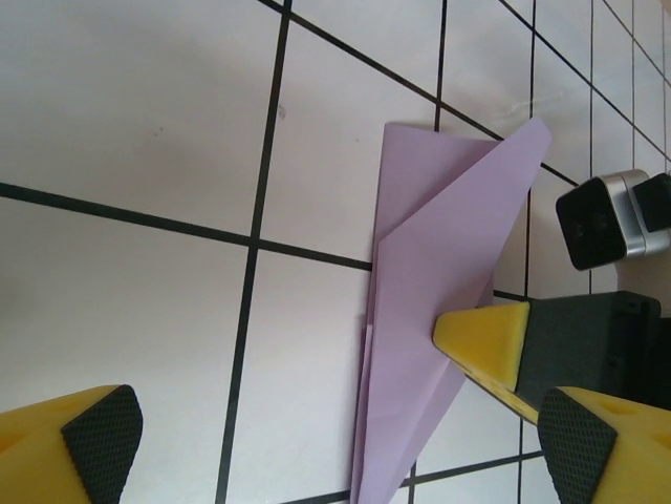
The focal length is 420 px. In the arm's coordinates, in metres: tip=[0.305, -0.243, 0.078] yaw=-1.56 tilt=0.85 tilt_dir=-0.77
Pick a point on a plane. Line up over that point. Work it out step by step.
Plane: at (419, 315)
Where the gripper would land: (216, 365)
Offset right in the image ≈ 0.103 m
Offset up in the image ≈ 0.015 m
Image right, in the arm's axes = (cos(yaw), sin(yaw)) = (cos(-1.56), sin(-1.56)) = (0.011, -1.000)
Image up, in the arm's axes = (-sin(yaw), cos(yaw)) = (1.000, 0.011)
Move = offset right × image right + offset up × image up = 0.103 × (0.011, -1.000) + 0.015 × (1.000, 0.011) = (0.016, -0.103) m
Goal = tip + move = (0.305, -0.243) + (0.016, -0.103) = (0.321, -0.346) m
Length of the move = √(0.016² + (-0.103)²) = 0.104 m
Lined up to begin with (within 0.02 m)? 0.104 ≥ 0.02, so no
